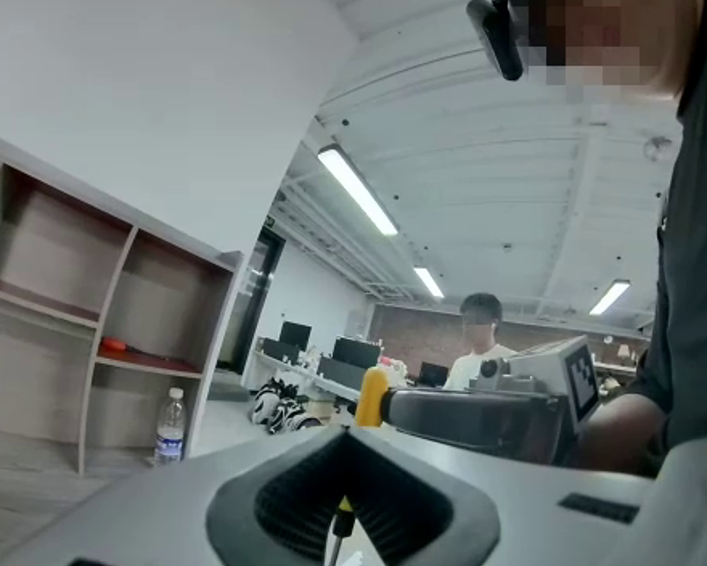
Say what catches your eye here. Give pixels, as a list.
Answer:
- water bottle [169, 428]
- handle [375, 393]

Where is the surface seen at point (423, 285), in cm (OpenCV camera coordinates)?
(136.5, 3.2, 465.8)

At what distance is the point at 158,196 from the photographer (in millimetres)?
490

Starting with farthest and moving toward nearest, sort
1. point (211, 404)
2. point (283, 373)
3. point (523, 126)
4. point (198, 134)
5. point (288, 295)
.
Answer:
1. point (288, 295)
2. point (283, 373)
3. point (211, 404)
4. point (523, 126)
5. point (198, 134)

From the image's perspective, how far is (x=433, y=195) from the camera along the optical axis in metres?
2.45

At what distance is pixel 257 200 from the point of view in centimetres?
73.9

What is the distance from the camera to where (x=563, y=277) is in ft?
9.18

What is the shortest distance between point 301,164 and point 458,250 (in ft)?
7.54

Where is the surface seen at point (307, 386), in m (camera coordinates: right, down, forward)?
(-0.659, 1.486, 3.228)

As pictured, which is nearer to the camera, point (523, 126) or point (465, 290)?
point (523, 126)

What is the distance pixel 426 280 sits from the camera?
12.059 feet

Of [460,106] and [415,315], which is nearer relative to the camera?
[460,106]

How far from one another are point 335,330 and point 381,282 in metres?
1.38

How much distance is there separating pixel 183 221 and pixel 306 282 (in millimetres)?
3828

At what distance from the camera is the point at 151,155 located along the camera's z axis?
0.46m

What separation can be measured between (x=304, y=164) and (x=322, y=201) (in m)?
0.65

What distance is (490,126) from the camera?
153.4 centimetres

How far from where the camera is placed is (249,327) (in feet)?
11.54
